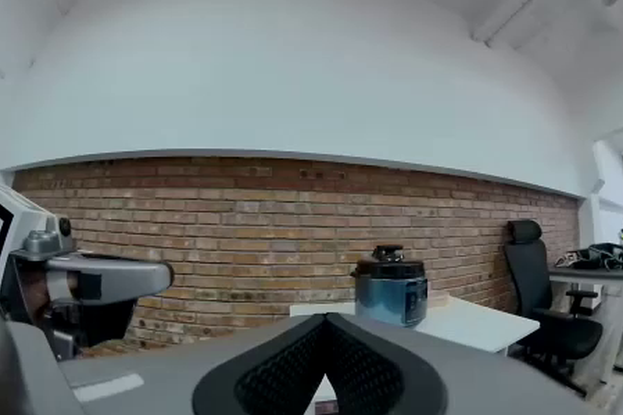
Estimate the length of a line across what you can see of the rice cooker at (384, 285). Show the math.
True size ≈ 23.5 cm
Edge pixels: (355, 285), (426, 285)
Size in the image = 426 − 355 = 71 px
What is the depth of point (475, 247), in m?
1.15
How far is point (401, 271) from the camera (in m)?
0.63
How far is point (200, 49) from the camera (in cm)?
85.6
